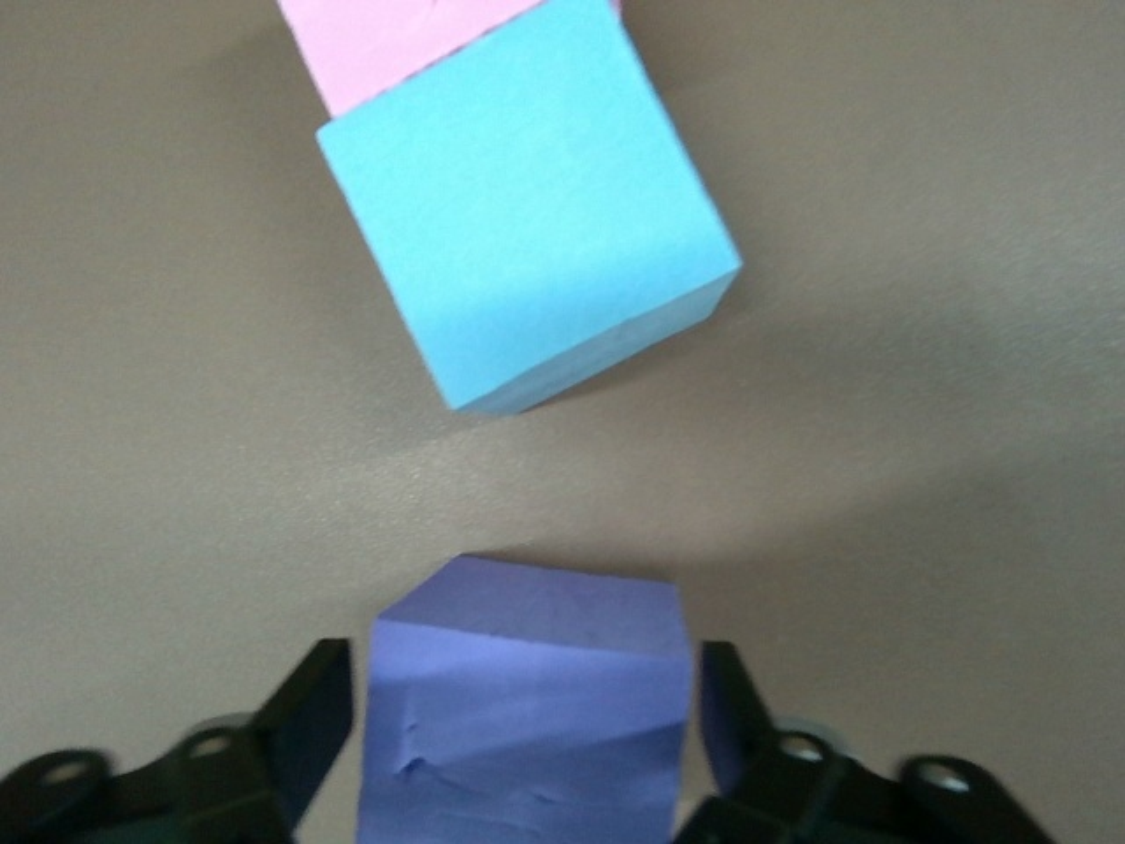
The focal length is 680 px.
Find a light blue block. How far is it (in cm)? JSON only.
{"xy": [529, 218], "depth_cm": 12.2}
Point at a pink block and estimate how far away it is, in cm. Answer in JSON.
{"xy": [413, 43], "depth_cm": 12.8}
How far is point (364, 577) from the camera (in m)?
0.189
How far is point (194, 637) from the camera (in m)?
0.194
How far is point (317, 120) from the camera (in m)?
0.190
